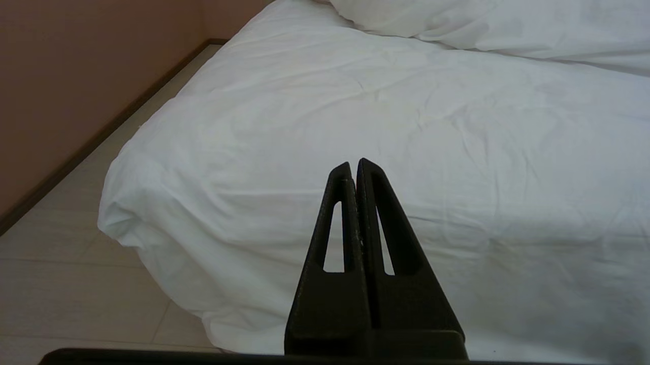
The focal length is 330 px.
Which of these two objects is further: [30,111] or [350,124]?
[30,111]

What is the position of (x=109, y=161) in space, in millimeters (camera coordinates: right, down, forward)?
(-795, -98, 1234)

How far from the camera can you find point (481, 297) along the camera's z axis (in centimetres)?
37.7

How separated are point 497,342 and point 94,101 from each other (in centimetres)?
151.6

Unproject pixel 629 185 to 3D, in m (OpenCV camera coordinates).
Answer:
(0.305, -0.003, 0.328)

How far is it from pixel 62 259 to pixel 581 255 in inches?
44.53

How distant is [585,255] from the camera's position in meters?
0.328

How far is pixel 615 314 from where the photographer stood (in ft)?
1.188

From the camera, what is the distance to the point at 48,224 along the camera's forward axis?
0.993 m

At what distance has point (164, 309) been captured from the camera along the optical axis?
0.802 metres

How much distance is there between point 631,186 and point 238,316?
45.1 centimetres

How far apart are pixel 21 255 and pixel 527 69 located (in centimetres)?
127.6

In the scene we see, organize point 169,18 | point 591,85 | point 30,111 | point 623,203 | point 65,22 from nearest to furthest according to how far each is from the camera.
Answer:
point 623,203 → point 591,85 → point 30,111 → point 65,22 → point 169,18

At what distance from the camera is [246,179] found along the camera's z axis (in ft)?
1.125

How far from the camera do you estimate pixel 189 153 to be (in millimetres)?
348

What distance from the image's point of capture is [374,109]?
40.8 centimetres

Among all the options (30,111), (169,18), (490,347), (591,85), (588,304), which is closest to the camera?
(588,304)

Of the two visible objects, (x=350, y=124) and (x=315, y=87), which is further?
(x=315, y=87)

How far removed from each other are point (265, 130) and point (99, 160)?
3.767 ft

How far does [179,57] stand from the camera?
6.451 feet

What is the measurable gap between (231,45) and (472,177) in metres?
0.497

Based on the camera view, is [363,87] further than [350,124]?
Yes

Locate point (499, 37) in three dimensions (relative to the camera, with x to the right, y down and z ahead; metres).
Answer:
(0.318, -0.272, 0.595)
